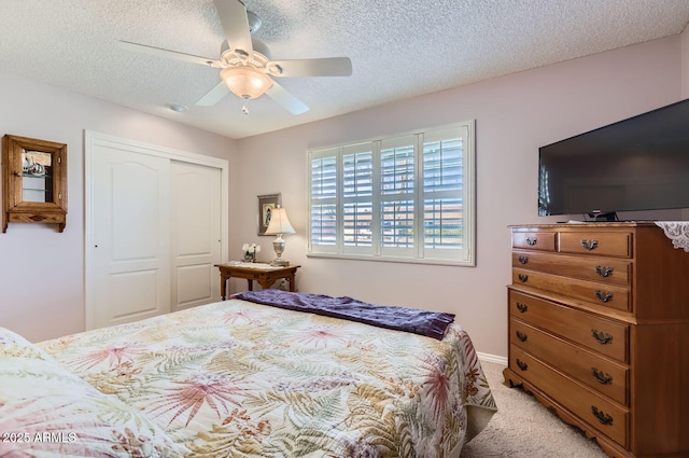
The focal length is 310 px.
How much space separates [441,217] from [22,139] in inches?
147

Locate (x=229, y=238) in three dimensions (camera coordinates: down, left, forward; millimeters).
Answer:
(142, 1679, 4535)

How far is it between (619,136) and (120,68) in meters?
3.62

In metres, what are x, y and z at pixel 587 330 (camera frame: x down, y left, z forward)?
(0.56, -1.34, 1.71)

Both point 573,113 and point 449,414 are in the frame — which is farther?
point 573,113

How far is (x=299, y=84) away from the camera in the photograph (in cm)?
278

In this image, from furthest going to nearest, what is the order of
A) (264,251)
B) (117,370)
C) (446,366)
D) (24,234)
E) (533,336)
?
(264,251)
(24,234)
(533,336)
(446,366)
(117,370)

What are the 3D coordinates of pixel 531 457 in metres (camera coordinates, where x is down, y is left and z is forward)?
(1.19, -0.97, 1.62)

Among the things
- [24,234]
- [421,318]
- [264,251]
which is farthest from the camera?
[264,251]

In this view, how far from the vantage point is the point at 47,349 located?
1298 millimetres

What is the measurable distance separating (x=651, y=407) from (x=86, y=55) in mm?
4139

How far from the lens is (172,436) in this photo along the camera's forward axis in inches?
29.4

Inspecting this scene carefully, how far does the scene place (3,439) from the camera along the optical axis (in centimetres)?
46

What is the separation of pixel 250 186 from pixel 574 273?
3.87 meters

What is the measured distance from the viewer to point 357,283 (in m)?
3.48

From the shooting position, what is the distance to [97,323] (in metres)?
3.17

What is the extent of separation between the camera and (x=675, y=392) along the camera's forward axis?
1473 mm

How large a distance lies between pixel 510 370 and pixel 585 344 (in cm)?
73

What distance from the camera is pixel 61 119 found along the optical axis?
290cm

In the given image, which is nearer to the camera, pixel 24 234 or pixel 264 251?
pixel 24 234

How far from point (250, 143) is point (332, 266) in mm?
2193

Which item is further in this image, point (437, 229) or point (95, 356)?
point (437, 229)

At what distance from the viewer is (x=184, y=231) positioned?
397 cm
